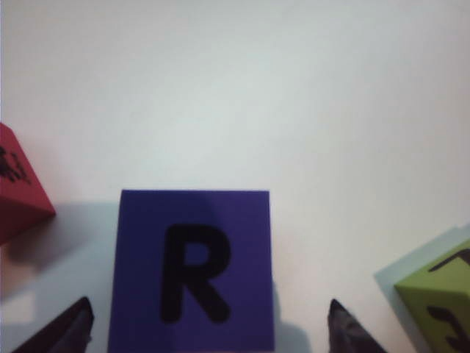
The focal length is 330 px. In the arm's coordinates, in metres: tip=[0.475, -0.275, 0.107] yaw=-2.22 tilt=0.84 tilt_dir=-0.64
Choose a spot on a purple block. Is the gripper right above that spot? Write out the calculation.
Purple block: pixel (145, 325)
Where the gripper would land: (211, 309)
Offset right in the picture ≈ -0.019 m
Offset up in the picture ≈ -0.005 m
Picture right, in the arm's axes = (cos(yaw), sin(yaw)) = (cos(-2.22), sin(-2.22)) = (-0.605, -0.797)
Picture up, in the arm's axes = (-sin(yaw), cos(yaw)) = (0.797, -0.605)
Move = offset right · picture right + offset up · picture up = -0.019 · (-0.605, -0.797) + (-0.005) · (0.797, -0.605) = (0.008, 0.018) m
New position = tip + move = (0.475, -0.275) + (0.008, 0.018) = (0.483, -0.257) m
Length of the move = √(0.008² + 0.018²) = 0.01970 m
Lined up (within 0.02 m)? 0.01970 < 0.02, so yes
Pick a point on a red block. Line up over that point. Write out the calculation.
Red block: pixel (25, 204)
Where the gripper would land: (211, 309)
Offset right in the picture ≈ -0.078 m
Offset up in the picture ≈ 0.036 m
Picture right, in the arm's axes = (cos(yaw), sin(yaw)) = (cos(-2.22), sin(-2.22)) = (-0.605, -0.797)
Picture up, in the arm's axes = (-sin(yaw), cos(yaw)) = (0.797, -0.605)
Move = offset right · picture right + offset up · picture up = -0.078 · (-0.605, -0.797) + 0.036 · (0.797, -0.605) = (0.076, 0.040) m
New position = tip + move = (0.475, -0.275) + (0.076, 0.040) = (0.551, -0.235) m
Length of the move = √(0.076² + 0.040²) = 0.086 m
Lined up already (within 0.02 m)? 0.086 ≥ 0.02, so no
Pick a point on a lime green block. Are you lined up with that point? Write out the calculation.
Lime green block: pixel (435, 293)
Where the gripper would land: (211, 309)
Offset right in the picture ≈ 0.084 m
Offset up in the picture ≈ 0.006 m
Picture right, in the arm's axes = (cos(yaw), sin(yaw)) = (cos(-2.22), sin(-2.22)) = (-0.605, -0.797)
Picture up, in the arm's axes = (-sin(yaw), cos(yaw)) = (0.797, -0.605)
Move = offset right · picture right + offset up · picture up = 0.084 · (-0.605, -0.797) + 0.006 · (0.797, -0.605) = (-0.046, -0.071) m
New position = tip + move = (0.475, -0.275) + (-0.046, -0.071) = (0.429, -0.346) m
Length of the move = √((-0.046)² + (-0.071)²) = 0.085 m
Lined up (within 0.02 m)? 0.085 ≥ 0.02, so no
